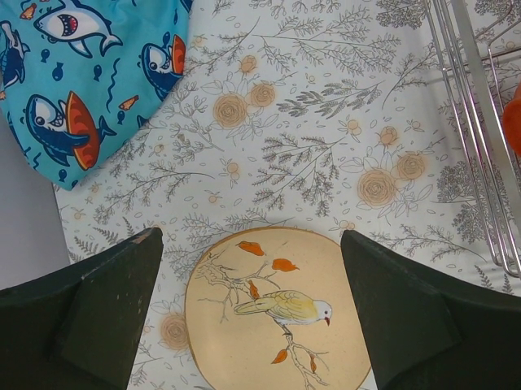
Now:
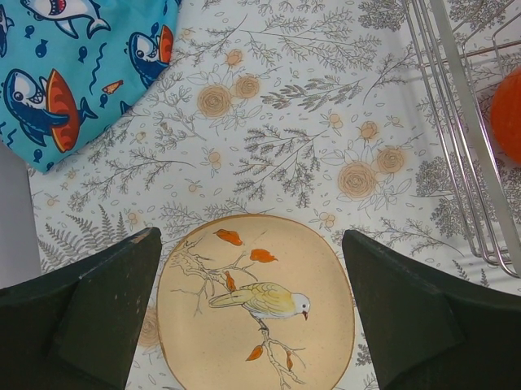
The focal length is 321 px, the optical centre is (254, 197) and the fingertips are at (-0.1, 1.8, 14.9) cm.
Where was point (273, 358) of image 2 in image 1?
[297, 361]
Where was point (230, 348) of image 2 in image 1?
[256, 352]
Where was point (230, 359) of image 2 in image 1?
[256, 362]
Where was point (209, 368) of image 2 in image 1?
[237, 370]
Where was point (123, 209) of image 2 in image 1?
[146, 221]
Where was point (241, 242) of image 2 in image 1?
[263, 252]
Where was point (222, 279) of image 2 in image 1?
[246, 287]
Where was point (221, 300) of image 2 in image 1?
[246, 307]
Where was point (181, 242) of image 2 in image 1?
[205, 254]
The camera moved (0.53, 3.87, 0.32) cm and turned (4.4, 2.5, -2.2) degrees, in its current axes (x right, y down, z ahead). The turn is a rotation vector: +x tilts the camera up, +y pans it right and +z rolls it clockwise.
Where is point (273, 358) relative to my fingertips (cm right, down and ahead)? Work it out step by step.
In image 1: (297, 361)
Lens distortion: small
Corrected for the turn = (297, 361) rotated by (-4.4, -2.5, 2.2) degrees = (277, 394)
Parallax in y = 394 - 358 = 36 px
Pixels from centre = 394 - 197 = 197 px
Depth = (focal length * move down - pixels from centre * move ahead) / parallax = (321 * 3.87 - 197 * 0.32) / 36 = (1242.27 - 63.04) / 36 = 1179.23 / 36 = 32.8 cm
Right of the camera ~ 2.0 cm
Down from the camera ~ 16.6 cm
Offset = (right, down, depth) - fingertips = (2.0, 16.6, 32.8) - (-0.1, 1.8, 14.9) = (2.1, 14.8, 17.9) cm
Between the fingers? no
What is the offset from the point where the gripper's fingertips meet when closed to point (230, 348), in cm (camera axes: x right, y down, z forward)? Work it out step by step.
In image 1: (256, 352)
Lens distortion: small
Corrected for the turn = (256, 352) rotated by (-4.4, -2.5, 2.2) degrees = (235, 384)
Parallax in y = 384 - 348 = 36 px
Pixels from centre = 384 - 197 = 187 px
Depth = (focal length * move down - pixels from centre * move ahead) / parallax = (321 * 3.87 - 187 * 0.32) / 36 = (1242.27 - 59.84) / 36 = 1182.43 / 36 = 32.8 cm
Right of the camera ~ -2.4 cm
Down from the camera ~ 15.6 cm
Offset = (right, down, depth) - fingertips = (-2.4, 15.6, 32.8) - (-0.1, 1.8, 14.9) = (-2.3, 13.8, 17.9) cm
Between the fingers? no
